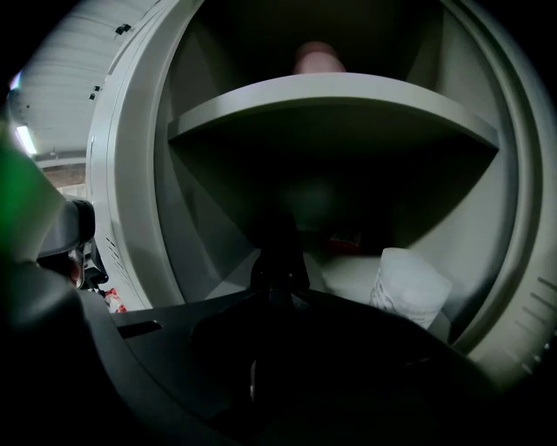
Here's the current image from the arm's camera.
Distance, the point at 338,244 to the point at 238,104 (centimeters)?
33.3cm

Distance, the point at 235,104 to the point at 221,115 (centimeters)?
1.4cm

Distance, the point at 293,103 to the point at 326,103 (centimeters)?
2.2cm

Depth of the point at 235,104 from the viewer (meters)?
0.070m

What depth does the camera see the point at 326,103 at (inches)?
2.6in

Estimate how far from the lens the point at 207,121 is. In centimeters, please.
7.9cm

